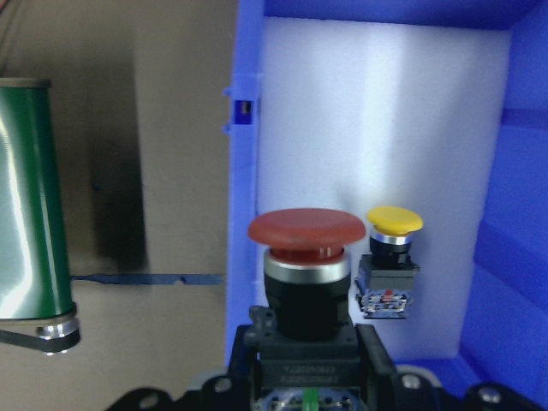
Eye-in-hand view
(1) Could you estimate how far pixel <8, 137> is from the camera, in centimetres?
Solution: 23.5 centimetres.
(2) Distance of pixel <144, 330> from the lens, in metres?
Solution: 0.354 metres.
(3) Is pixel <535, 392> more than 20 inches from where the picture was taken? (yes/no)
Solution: No.
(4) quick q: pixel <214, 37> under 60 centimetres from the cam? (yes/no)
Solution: Yes.
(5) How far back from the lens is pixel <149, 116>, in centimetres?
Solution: 30.6 centimetres.
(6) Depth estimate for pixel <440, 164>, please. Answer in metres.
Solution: 0.295 metres.
